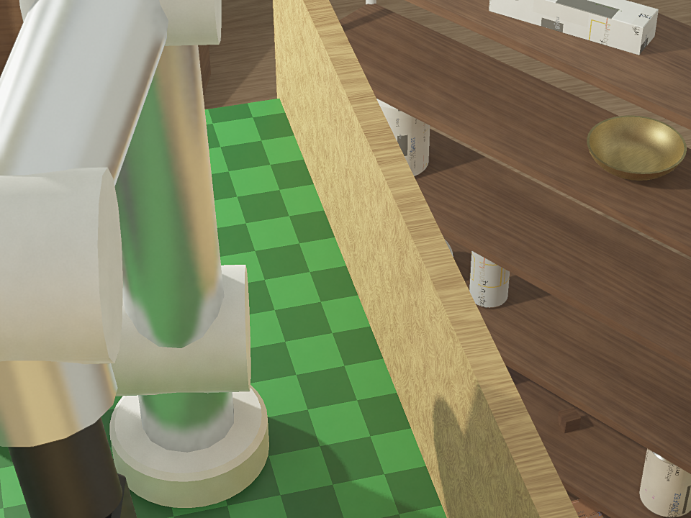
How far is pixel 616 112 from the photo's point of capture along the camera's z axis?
9.962 ft

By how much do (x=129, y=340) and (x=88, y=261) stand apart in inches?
14.15

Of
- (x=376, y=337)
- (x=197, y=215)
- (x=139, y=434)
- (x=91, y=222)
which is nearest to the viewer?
(x=91, y=222)

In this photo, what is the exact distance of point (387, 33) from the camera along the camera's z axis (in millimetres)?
2041

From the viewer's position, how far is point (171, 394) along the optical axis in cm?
100.4

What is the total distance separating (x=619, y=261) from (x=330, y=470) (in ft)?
3.08

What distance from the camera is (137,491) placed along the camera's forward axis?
1048mm

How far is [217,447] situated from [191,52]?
348 mm

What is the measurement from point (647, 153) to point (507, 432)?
3.348 ft

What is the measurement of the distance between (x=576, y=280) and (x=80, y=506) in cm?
128.6

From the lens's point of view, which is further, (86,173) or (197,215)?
(197,215)

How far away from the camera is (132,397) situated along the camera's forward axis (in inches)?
42.48

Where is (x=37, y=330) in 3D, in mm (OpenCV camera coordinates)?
(-125, 29, 621)

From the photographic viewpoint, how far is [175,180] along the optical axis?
2.762ft

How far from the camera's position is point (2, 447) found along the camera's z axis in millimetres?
1090

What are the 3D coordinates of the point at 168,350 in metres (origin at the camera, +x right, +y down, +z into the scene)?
(-0.112, 0.058, 0.969)

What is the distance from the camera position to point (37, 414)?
64.9cm

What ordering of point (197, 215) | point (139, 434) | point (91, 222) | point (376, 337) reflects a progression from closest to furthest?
point (91, 222), point (197, 215), point (139, 434), point (376, 337)

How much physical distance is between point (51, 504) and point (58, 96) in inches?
7.15

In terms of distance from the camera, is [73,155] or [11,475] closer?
[73,155]

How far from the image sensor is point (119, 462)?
1.05 meters

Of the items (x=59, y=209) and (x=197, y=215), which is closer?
(x=59, y=209)

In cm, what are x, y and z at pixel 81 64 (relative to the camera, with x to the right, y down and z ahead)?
(-11.7, -8.6, 67.6)
